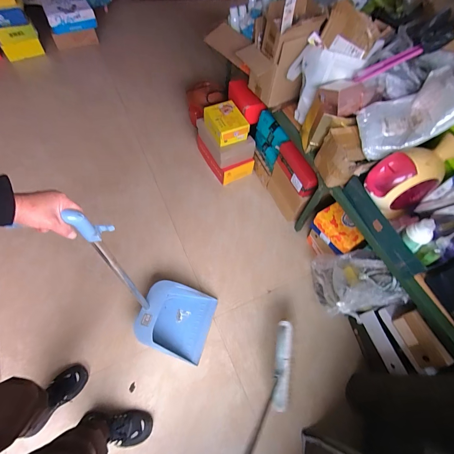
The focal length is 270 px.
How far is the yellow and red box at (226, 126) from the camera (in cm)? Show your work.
Opposite edges: (213, 104), (238, 142)
Actual size ≈ 22.8 cm
Apparent size = √((238 - 213)² + (142 - 104)²) = 45 px
Depth = focal length · actual size / apparent size = 270 · 22.8 / 45 = 136.8 cm
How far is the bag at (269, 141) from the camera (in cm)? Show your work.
Opposite edges: (266, 109), (270, 172)
Actual size ≈ 31.5 cm
Apparent size = √((270 - 266)² + (172 - 109)²) = 63 px
Depth = focal length · actual size / apparent size = 270 · 31.5 / 63 = 135.0 cm
